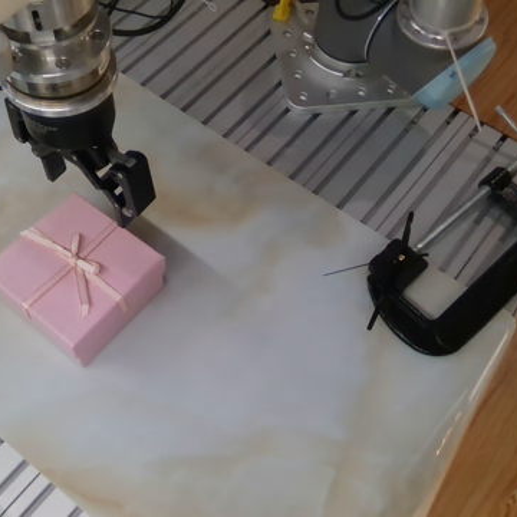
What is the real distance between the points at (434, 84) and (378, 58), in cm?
9.4
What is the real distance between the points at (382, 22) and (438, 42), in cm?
9.9
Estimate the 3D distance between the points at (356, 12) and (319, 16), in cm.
7.9
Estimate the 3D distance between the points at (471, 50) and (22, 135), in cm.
57.2
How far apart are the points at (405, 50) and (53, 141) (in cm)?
53.7
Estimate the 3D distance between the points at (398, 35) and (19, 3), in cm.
58.9
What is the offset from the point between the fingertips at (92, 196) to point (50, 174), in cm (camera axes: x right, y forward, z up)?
-4.1, 0.0, 2.1
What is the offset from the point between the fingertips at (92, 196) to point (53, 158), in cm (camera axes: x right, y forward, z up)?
-3.6, -1.0, 3.5
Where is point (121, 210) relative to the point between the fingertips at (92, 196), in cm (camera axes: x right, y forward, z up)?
3.4, -4.3, -1.7
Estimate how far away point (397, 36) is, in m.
0.870
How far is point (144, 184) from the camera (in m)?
0.566
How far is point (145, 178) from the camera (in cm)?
56.4
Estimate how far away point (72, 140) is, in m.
0.522
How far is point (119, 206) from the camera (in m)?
0.590
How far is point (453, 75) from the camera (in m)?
0.848
